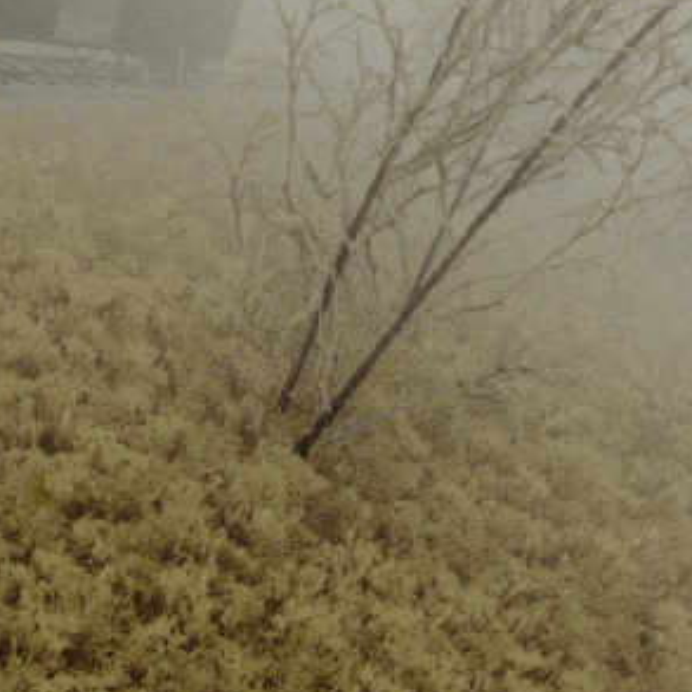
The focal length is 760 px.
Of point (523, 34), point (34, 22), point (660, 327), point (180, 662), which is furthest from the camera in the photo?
point (660, 327)

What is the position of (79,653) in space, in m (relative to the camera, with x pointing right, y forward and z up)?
(-2.07, 5.47, -2.39)

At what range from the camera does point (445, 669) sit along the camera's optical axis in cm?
628

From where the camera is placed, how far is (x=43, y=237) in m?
11.8

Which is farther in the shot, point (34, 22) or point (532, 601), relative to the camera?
point (34, 22)

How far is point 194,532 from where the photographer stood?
6833 mm

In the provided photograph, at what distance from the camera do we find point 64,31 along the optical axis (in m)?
20.4

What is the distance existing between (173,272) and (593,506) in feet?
23.2

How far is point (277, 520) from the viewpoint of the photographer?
7314 mm

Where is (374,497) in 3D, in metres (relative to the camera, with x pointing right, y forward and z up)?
(0.26, 8.74, -1.74)

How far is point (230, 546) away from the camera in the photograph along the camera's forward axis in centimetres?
711

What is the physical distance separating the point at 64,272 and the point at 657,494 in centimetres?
898

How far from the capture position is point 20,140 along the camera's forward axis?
1545cm

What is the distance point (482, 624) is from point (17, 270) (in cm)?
784

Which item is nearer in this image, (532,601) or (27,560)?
(27,560)

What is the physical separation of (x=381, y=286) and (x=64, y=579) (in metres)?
10.7

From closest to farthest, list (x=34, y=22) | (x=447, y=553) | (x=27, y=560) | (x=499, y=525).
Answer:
(x=27, y=560) < (x=447, y=553) < (x=499, y=525) < (x=34, y=22)

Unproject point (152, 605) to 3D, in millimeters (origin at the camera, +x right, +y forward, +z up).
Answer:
(-1700, 6285, -2270)

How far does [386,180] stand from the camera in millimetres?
7818

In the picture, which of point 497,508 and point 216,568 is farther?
point 497,508

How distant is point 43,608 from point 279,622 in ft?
6.29

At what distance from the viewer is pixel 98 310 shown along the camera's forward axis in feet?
33.0
